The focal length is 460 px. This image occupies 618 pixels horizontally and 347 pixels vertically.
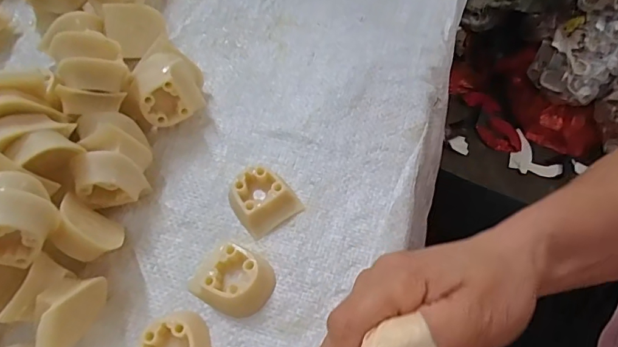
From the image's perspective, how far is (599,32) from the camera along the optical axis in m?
0.987

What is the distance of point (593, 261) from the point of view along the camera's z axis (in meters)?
0.230

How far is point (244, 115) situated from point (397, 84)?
0.118m

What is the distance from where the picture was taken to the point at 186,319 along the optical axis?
0.259 metres

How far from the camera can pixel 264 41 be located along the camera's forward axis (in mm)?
384

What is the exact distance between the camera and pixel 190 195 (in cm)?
31.4

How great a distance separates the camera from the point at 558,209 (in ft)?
0.765

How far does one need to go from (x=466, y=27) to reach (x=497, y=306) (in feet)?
3.805

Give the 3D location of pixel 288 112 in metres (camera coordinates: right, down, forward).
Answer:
(-0.015, -0.046, 0.345)

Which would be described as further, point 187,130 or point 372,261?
point 187,130

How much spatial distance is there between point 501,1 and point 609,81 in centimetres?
31.2

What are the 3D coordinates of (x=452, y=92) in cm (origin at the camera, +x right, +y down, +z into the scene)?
(39.5, -22.2, 124.5)

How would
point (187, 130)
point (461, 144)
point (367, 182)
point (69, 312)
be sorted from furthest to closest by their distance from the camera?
point (461, 144) → point (187, 130) → point (367, 182) → point (69, 312)

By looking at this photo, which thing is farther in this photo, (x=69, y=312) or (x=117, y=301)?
(x=117, y=301)

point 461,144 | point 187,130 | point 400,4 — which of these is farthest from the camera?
point 461,144

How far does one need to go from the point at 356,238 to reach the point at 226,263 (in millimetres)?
81

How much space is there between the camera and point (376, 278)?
0.597 ft

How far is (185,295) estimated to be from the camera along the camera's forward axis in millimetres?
280

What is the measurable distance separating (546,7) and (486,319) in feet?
3.854

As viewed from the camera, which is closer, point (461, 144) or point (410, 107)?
point (410, 107)

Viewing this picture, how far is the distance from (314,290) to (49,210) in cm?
14.9

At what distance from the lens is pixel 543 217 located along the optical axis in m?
0.229

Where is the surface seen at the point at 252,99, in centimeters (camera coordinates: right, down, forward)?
(-4.3, -5.7, 35.4)
